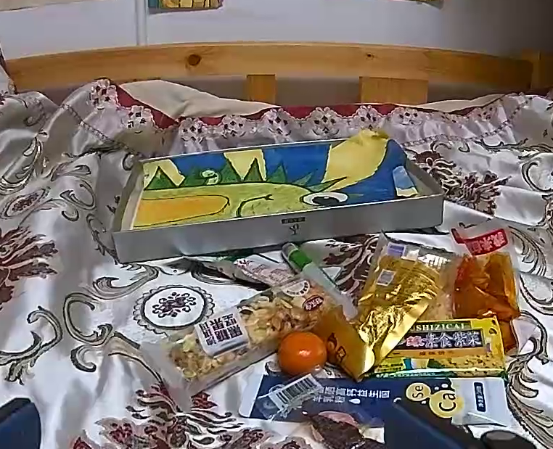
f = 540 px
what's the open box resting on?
A patterned bedspread
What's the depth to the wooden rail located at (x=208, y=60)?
approx. 83.8 cm
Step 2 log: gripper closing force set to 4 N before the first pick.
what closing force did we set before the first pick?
4 N
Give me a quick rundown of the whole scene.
A bed with a shiny floral cover has an open grey-white box on it, holding something with a colorful cartoon print. In front of the box is a loose pile of packaged items, including a gold wrapper, a clear bag of nutty-looking food and a round orange fruit. A wooden headboard runs along the back.
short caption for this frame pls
Snacks and an open box on a bed
